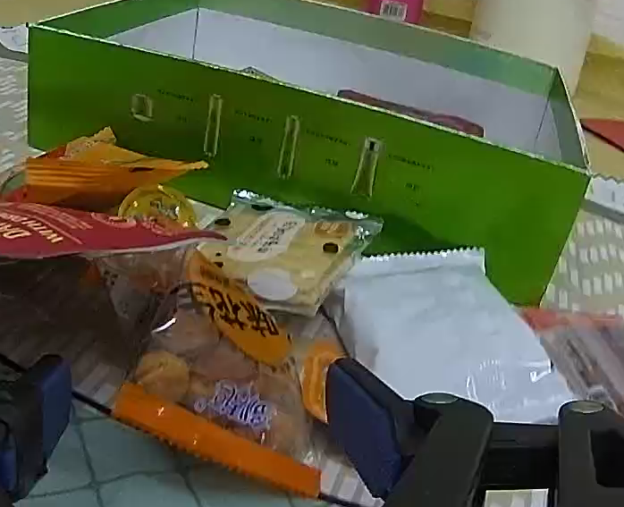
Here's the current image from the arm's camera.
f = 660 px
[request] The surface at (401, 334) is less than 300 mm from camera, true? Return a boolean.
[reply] true
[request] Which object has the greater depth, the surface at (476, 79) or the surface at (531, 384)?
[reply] the surface at (476, 79)
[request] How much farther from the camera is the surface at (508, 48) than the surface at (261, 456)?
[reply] 477 mm
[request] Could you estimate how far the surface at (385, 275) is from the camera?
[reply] 260 mm
